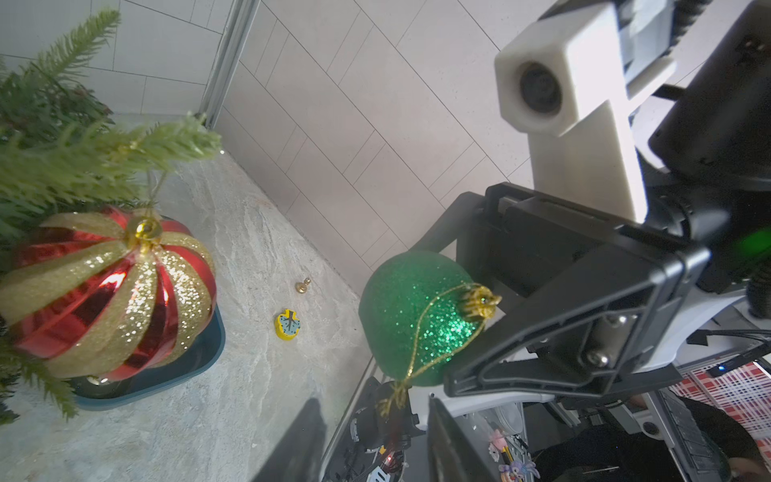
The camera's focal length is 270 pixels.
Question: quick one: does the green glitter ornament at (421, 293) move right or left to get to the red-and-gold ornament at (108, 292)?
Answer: left

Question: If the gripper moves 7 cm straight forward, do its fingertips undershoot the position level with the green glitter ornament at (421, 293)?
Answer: no

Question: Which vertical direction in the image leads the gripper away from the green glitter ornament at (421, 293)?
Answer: down

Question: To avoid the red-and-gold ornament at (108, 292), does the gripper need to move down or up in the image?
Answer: down

